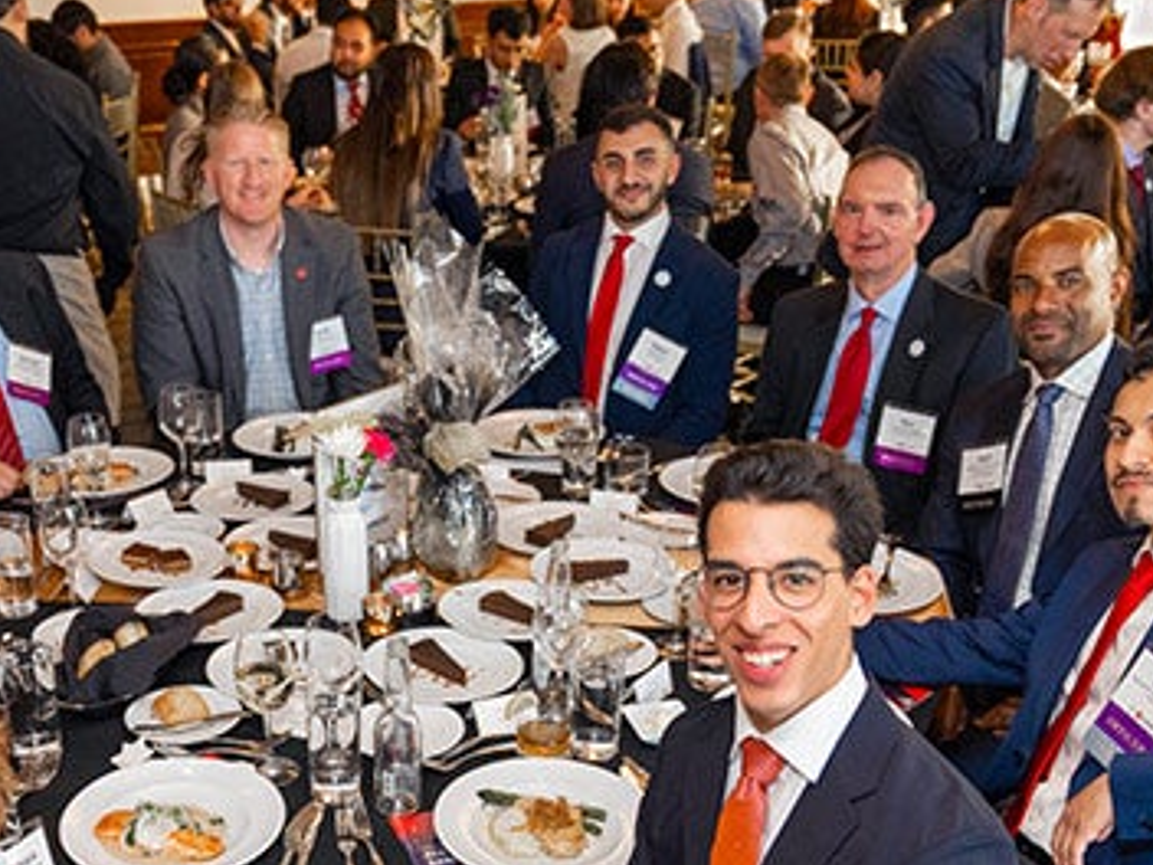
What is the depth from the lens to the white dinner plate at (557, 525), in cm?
318.4
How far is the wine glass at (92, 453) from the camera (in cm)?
342.8
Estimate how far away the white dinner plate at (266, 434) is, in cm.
376.0
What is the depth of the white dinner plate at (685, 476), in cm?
341.4
